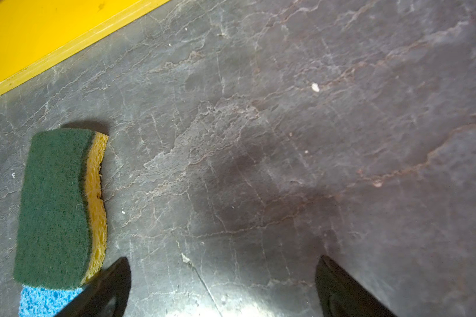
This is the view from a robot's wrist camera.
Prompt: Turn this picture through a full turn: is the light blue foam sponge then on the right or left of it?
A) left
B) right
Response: A)

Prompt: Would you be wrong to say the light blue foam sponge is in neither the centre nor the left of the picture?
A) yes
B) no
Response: A)

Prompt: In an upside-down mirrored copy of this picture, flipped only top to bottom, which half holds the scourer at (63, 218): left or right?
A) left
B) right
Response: A)

